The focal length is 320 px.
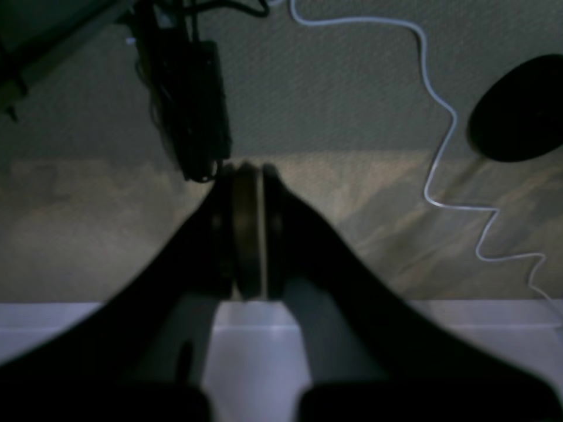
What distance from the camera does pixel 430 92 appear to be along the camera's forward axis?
50.3 centimetres

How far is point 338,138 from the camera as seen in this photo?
1.785 ft

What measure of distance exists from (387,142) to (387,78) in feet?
0.36

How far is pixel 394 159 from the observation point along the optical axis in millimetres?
581

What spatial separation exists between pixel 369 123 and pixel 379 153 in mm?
64

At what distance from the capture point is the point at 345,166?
58.4cm

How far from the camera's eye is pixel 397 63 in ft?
1.54

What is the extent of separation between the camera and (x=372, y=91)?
0.49 metres

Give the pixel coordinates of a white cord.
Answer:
(441, 147)

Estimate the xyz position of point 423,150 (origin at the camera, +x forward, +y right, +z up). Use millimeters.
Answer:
(572, 242, 105)

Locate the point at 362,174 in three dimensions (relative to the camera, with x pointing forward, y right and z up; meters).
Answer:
(0.598, 0.146, 0.067)

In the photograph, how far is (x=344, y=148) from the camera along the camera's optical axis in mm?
559

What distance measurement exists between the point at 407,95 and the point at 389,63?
0.06 meters

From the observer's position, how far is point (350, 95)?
19.56 inches
